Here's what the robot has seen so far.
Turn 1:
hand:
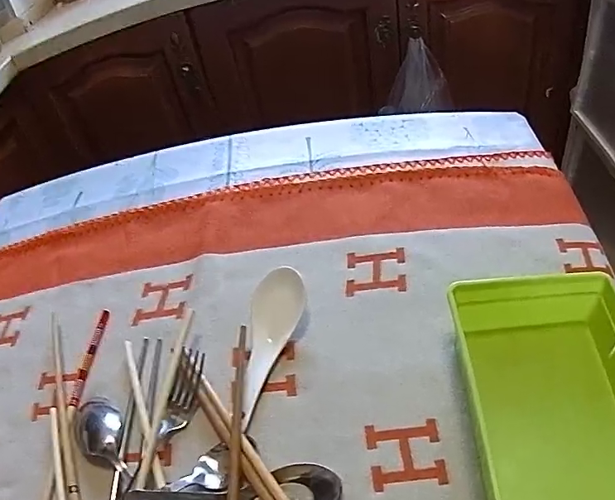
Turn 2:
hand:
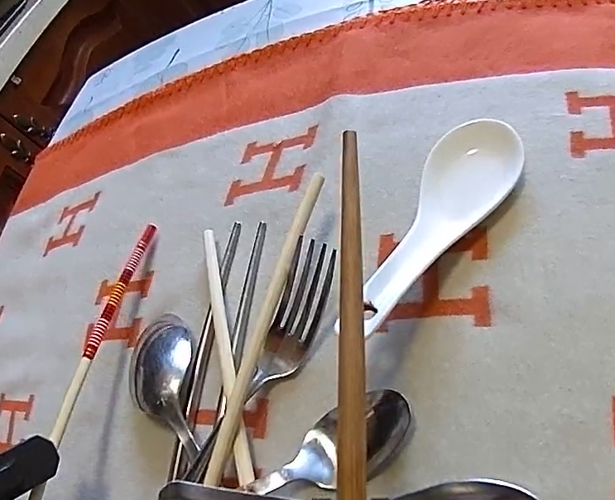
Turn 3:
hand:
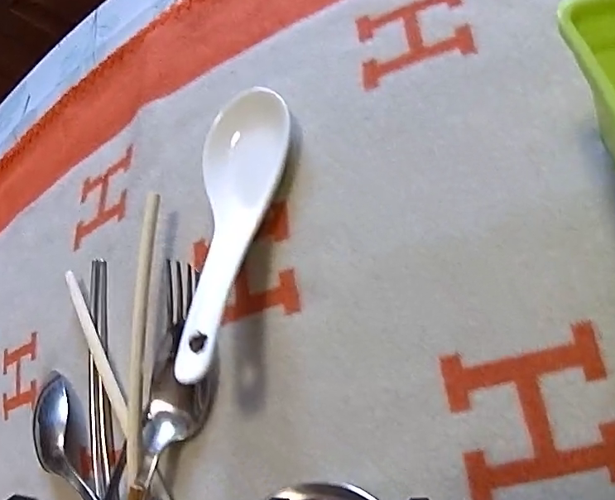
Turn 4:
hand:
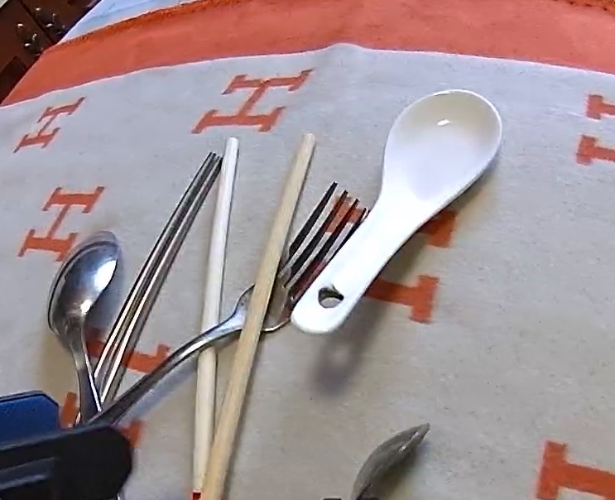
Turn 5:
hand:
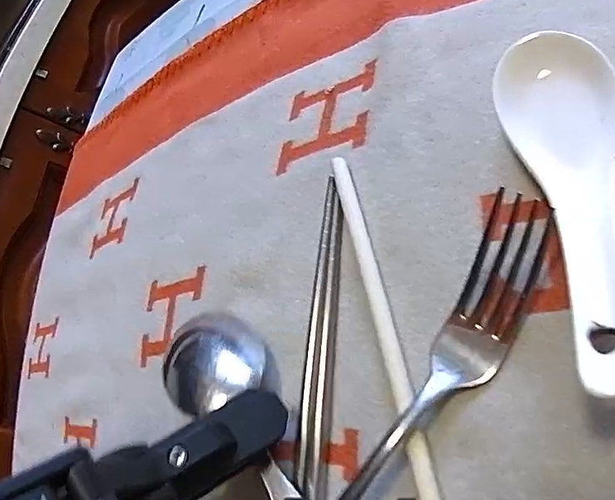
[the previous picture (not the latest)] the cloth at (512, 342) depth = 0.14 metres
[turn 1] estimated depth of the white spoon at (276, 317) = 0.36 metres
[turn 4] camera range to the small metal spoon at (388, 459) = 0.13 metres
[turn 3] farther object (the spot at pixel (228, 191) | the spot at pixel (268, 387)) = the spot at pixel (228, 191)
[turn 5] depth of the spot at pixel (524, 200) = 0.14 metres
